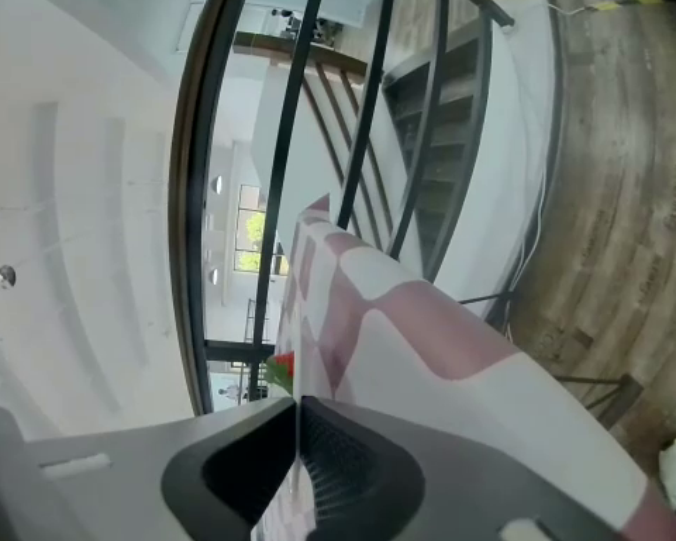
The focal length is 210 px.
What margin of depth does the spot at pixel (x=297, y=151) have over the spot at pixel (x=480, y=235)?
Relative to the spot at pixel (x=480, y=235), the spot at pixel (x=297, y=151) is further back by 1017 mm.
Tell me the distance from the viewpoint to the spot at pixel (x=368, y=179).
The image puts the spot at pixel (x=368, y=179) at a depth of 2001 mm.
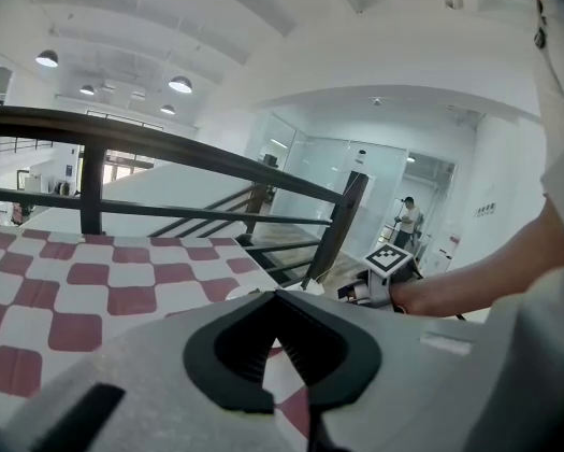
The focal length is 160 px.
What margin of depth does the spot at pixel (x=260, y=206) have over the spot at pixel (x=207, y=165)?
Relative to the spot at pixel (x=207, y=165), the spot at pixel (x=260, y=206) is further back by 2144 mm.
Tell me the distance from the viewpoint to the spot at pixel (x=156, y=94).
The image puts the spot at pixel (x=156, y=94) at a depth of 3545 mm.
